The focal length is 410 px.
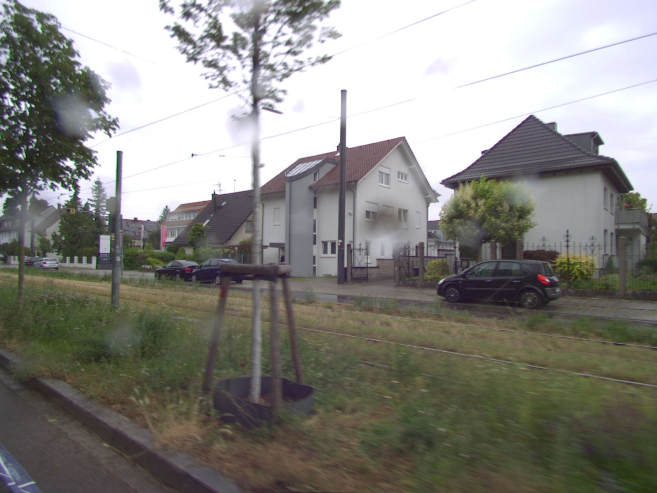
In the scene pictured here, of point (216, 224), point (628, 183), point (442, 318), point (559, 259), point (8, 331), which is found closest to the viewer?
point (8, 331)

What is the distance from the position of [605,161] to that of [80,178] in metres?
24.4

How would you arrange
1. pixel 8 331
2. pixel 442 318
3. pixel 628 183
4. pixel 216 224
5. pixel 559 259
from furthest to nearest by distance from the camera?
1. pixel 216 224
2. pixel 628 183
3. pixel 559 259
4. pixel 442 318
5. pixel 8 331

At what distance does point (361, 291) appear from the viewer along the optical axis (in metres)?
20.1

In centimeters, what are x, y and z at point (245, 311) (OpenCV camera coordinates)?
(-226, 172, 1116)

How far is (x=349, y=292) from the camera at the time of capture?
1968 centimetres

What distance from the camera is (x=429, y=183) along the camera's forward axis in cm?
3717

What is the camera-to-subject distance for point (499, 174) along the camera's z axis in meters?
25.8

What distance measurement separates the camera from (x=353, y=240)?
29.8 m

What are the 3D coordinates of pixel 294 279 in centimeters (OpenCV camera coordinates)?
(-251, 236, 2970)

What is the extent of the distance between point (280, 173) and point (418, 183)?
42.8ft

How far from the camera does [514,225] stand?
20445mm

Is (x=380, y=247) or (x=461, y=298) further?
(x=380, y=247)

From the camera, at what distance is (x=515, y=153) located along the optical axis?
2656cm

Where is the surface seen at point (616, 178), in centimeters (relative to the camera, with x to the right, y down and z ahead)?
(1769, -403, 2558)

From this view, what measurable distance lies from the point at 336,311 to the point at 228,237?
98.8ft

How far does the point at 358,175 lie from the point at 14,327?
991 inches

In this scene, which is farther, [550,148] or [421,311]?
[550,148]

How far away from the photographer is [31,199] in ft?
28.8

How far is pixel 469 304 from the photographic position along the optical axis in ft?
49.5

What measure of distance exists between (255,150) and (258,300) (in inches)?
450

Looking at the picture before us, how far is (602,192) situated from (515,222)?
23.5 ft

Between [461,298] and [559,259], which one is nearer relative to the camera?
[461,298]
